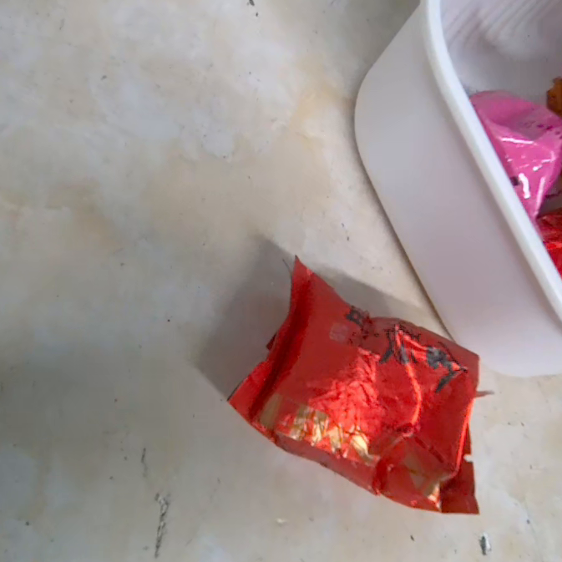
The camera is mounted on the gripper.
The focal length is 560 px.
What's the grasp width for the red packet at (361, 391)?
7.0cm
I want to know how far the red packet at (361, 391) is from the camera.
17.2cm
